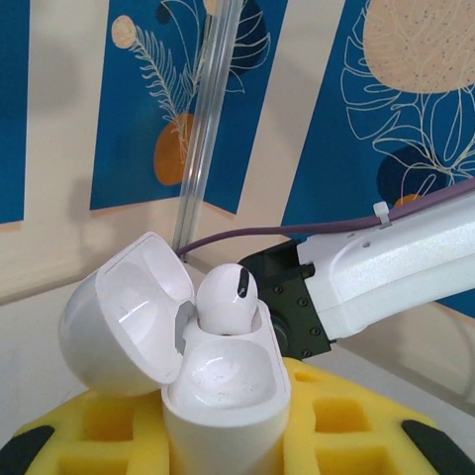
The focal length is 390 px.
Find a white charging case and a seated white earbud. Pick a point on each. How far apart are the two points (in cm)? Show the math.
White charging case: at (226, 386), depth ≈ 6.0 cm
Seated white earbud: at (223, 297), depth ≈ 7.9 cm
Offset in the image plane ≈ 1.1 cm
Depth offset = 7.9 - 6.0 = 1.9 cm
Straight-line distance = √(offset in the image plane² + depth offset²) = √(1.1² + 1.9²) = 2.2 cm
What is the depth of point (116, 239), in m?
0.802
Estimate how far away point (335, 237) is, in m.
0.264
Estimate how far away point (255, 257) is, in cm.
29.0
